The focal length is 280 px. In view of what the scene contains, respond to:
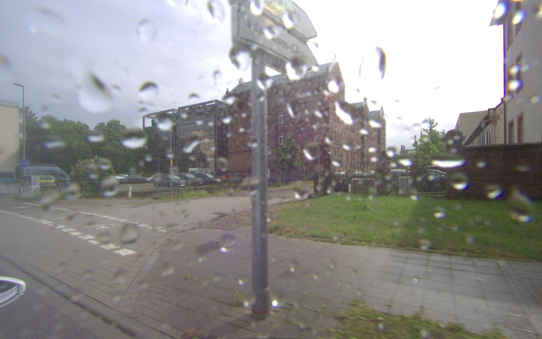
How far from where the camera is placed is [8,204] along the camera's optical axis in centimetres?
1598

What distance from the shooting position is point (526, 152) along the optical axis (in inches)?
423

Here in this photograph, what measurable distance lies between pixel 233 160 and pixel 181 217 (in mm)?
48224

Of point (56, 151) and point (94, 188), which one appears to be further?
point (56, 151)

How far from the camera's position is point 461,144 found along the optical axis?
11782 mm

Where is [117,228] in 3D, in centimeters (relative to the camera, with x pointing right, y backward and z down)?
(-430, -773, 143)

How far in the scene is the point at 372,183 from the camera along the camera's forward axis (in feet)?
46.8

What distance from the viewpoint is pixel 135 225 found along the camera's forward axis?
8.33 m

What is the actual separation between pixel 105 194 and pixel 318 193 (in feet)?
54.6

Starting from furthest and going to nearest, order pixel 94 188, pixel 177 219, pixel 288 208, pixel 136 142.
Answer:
pixel 136 142 → pixel 94 188 → pixel 288 208 → pixel 177 219

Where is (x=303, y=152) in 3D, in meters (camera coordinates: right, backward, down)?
(5.75, -49.02, -3.78)

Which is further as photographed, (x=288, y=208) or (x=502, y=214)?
(x=288, y=208)

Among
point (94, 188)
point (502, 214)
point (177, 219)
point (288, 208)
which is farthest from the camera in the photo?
point (94, 188)

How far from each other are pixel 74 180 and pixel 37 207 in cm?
720

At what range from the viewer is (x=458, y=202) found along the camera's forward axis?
10555 mm

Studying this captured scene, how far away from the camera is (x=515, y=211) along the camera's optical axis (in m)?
7.67

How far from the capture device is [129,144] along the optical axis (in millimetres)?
67238

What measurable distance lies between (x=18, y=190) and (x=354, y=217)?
27.8 m

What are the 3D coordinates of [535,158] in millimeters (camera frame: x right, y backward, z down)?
(10127, -10603, -588)

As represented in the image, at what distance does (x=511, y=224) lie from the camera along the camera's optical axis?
6.18 m

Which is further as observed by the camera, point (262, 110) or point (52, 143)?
point (52, 143)

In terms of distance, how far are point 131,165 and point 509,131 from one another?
221ft

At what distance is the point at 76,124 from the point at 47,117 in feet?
42.3
